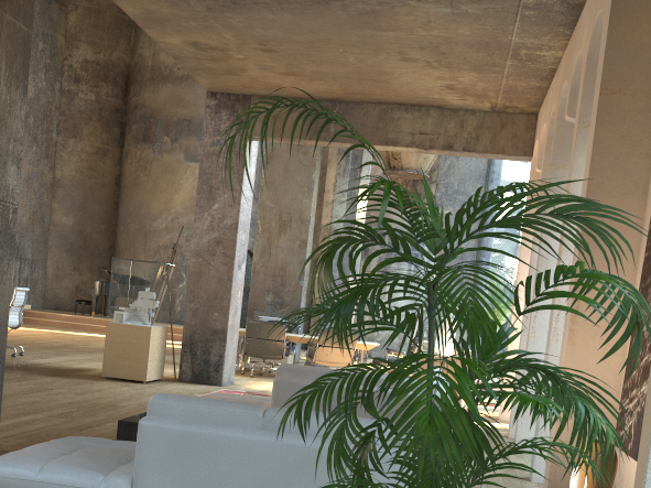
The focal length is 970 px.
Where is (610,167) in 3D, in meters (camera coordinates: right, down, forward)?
(1.85, -0.48, 6.56)

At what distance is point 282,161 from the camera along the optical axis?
65.7 feet

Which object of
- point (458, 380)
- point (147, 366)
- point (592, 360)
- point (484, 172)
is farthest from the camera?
point (484, 172)

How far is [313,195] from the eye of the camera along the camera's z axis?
19976 mm

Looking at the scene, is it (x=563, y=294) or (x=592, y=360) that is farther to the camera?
(x=592, y=360)

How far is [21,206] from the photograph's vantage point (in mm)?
25713

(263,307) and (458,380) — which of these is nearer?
(458,380)

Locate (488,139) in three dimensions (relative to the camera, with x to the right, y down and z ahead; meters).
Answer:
(2.03, -1.28, 12.61)

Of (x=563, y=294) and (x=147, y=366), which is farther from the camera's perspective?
(x=147, y=366)

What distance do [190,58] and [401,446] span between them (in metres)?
9.45

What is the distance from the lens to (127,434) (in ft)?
18.8

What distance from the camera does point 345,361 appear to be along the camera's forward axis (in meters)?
14.9

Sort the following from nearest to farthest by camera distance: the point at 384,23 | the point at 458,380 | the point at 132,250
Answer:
the point at 458,380
the point at 384,23
the point at 132,250

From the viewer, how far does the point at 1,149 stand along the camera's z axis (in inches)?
241

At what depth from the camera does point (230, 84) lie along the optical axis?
12.5 meters

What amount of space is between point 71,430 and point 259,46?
193 inches

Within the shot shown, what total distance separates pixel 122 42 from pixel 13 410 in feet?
72.8

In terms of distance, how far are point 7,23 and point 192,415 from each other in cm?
317

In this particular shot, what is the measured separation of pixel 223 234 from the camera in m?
12.9

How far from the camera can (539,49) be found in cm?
974

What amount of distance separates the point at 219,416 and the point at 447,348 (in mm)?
25075

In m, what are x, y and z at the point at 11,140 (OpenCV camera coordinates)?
(-2.01, -0.66, 6.24)

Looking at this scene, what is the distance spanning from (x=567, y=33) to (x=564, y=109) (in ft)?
2.50
